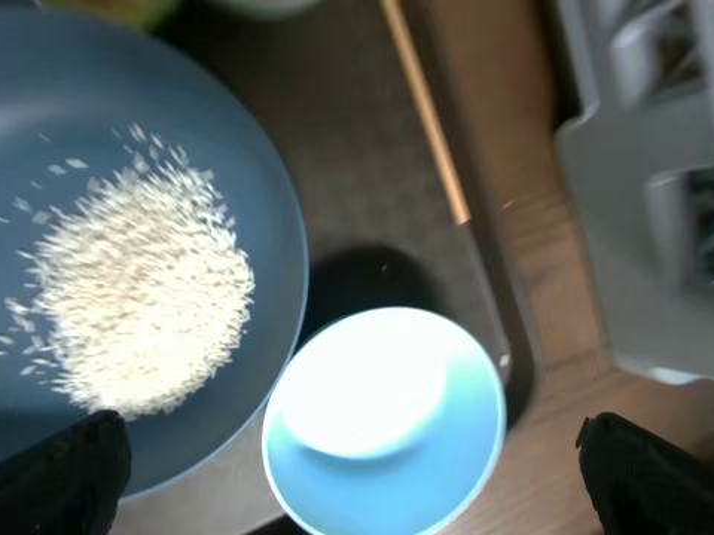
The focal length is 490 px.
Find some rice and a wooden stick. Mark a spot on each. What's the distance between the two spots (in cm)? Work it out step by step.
Rice: at (136, 296), depth ≈ 23.8 cm
Wooden stick: at (432, 128), depth ≈ 26.6 cm
Difference in the image plane ≈ 17.6 cm
Depth difference = 26.6 - 23.8 = 2.8 cm
Total distance = √(difference in the image plane² + depth difference²) = √(17.6² + 2.8²) = 17.8 cm
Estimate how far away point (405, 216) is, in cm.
26.7
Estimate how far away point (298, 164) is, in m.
0.251
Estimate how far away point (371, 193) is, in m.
0.262
